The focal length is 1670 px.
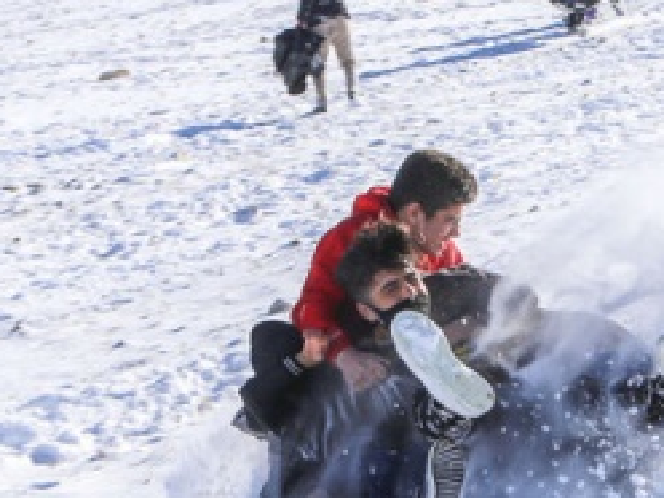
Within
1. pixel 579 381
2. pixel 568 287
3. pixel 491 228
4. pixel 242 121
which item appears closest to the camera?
pixel 579 381

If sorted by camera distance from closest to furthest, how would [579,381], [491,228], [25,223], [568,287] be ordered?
[579,381] → [568,287] → [491,228] → [25,223]

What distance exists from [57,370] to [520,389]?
213 inches

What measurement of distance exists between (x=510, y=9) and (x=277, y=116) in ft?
23.0

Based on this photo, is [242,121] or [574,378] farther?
[242,121]

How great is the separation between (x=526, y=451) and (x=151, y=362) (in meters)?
4.96

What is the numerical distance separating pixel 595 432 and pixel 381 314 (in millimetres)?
788

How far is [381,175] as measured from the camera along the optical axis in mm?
14378

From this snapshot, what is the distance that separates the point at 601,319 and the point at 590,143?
28.4 feet

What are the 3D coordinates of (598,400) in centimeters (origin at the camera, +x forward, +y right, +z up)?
(526, 84, -48)

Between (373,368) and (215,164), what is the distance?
10970 mm

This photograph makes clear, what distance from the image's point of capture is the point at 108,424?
8.97m

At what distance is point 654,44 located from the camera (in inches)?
752

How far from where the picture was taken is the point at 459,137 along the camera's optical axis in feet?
50.1

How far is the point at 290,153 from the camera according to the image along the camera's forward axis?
52.4 ft

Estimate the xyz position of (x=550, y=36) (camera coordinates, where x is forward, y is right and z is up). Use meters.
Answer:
(21.04, 2.75, 2.71)

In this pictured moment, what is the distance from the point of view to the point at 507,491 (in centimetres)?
533

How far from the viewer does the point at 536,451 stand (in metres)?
5.32

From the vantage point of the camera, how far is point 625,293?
6.34 metres

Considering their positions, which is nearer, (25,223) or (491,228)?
(491,228)

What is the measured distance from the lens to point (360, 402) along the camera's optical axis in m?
5.41

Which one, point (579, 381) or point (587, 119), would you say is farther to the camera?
point (587, 119)

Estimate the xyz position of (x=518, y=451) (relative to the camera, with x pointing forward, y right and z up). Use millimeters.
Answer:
(5334, 592, -648)
